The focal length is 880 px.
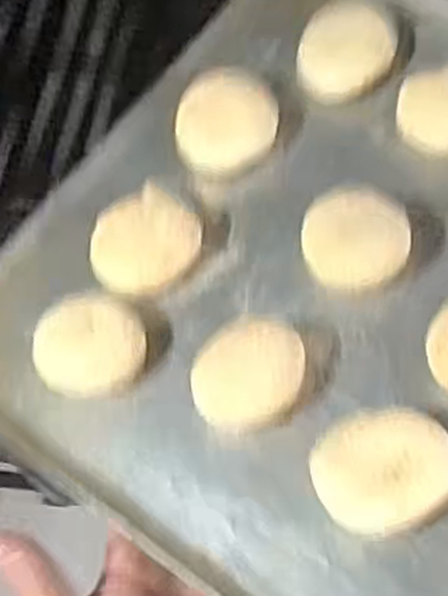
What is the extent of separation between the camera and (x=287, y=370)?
417mm

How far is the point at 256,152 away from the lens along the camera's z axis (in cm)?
49.5

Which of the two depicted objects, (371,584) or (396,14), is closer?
(371,584)

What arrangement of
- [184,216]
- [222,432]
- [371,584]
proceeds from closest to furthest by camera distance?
[371,584] → [222,432] → [184,216]

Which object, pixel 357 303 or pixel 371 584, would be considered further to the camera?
pixel 357 303

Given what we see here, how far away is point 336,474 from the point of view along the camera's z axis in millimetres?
379

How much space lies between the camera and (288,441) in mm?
410

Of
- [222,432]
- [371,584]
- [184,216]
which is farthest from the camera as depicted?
[184,216]

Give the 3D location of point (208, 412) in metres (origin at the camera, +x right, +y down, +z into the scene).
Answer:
(-0.008, 0.055, 0.420)

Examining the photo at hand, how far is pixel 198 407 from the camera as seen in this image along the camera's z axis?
421mm

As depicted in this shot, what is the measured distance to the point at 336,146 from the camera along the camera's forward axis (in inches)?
19.41

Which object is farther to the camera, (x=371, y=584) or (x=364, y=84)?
(x=364, y=84)

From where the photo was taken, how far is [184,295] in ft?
1.513

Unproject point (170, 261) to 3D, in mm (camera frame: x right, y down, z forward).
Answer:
(-27, -18, 467)

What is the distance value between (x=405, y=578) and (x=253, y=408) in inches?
4.27

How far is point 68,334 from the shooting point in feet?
1.453

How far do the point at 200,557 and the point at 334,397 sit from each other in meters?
0.099

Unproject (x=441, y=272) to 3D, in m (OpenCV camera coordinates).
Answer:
(0.106, -0.013, 0.430)

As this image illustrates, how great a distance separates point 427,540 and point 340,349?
0.105 meters

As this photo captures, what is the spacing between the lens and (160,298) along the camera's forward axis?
18.16 inches

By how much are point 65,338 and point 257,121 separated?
0.515 ft

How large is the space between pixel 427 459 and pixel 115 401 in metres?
0.156

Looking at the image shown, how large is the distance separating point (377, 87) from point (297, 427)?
0.669 feet
